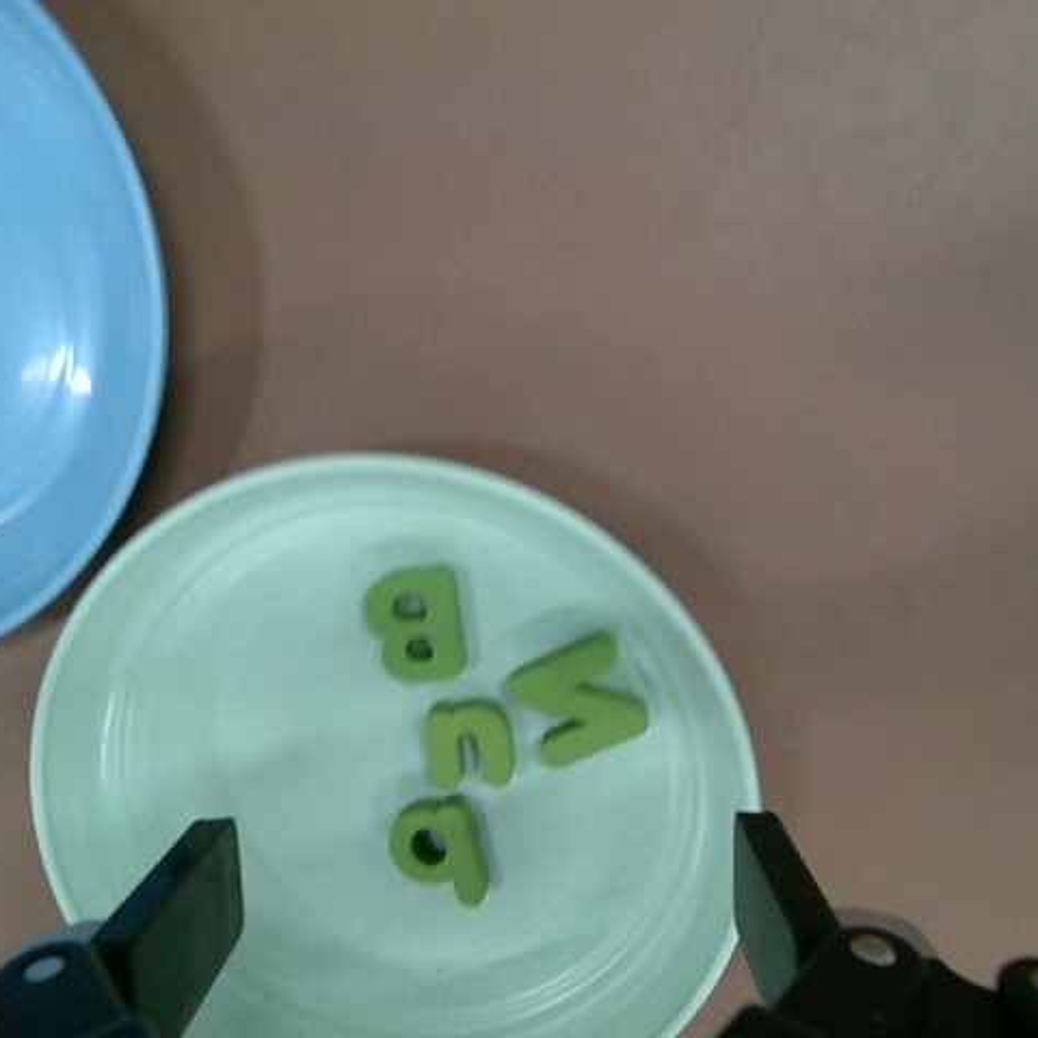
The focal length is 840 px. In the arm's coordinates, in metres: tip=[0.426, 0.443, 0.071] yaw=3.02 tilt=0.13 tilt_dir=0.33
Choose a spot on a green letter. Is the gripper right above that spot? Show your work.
Green letter: at (606, 719)
Spot straight below the gripper: (531, 700)
Error right in the image ≈ 0.021 m
Error up in the image ≈ -0.005 m
Image right, in the arm's axes = (cos(yaw), sin(yaw)) = (cos(3.02), sin(3.02)) = (-0.993, 0.121)
Image up, in the arm's axes = (-sin(yaw), cos(yaw)) = (-0.121, -0.993)
Move = error right · image right + error up · image up = 0.021 · (-0.993, 0.121) + (-0.005) · (-0.121, -0.993) = (-0.020, 0.008) m
New position = tip + move = (0.426, 0.443) + (-0.020, 0.008) = (0.406, 0.451) m
Distance to move = √((-0.020)² + 0.008²) = 0.022 m
Lined up (within 0.02 m)? 0.022 ≥ 0.02, so no
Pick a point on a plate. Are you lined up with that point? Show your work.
Plate: at (254, 664)
Spot straight below the gripper: (531, 700)
Error right in the image ≈ -0.081 m
Error up in the image ≈ 0.006 m
Image right, in the arm's axes = (cos(yaw), sin(yaw)) = (cos(3.02), sin(3.02)) = (-0.993, 0.121)
Image up, in the arm's axes = (-sin(yaw), cos(yaw)) = (-0.121, -0.993)
Move = error right · image right + error up · image up = -0.081 · (-0.993, 0.121) + 0.006 · (-0.121, -0.993) = (0.080, -0.016) m
New position = tip + move = (0.426, 0.443) + (0.080, -0.016) = (0.506, 0.427) m
Distance to move = √(0.080² + (-0.016)²) = 0.082 m
Lined up (within 0.02 m)? 0.082 ≥ 0.02, so no
